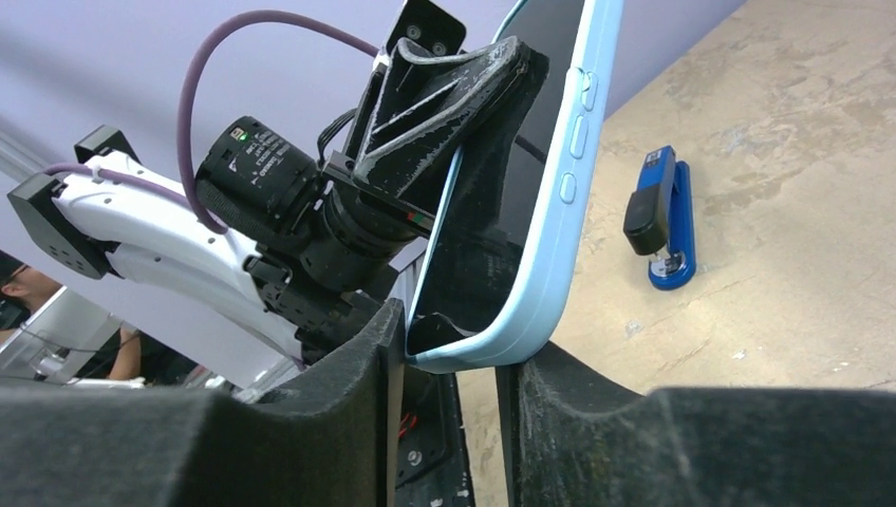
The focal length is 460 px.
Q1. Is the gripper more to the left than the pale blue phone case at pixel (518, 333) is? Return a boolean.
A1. True

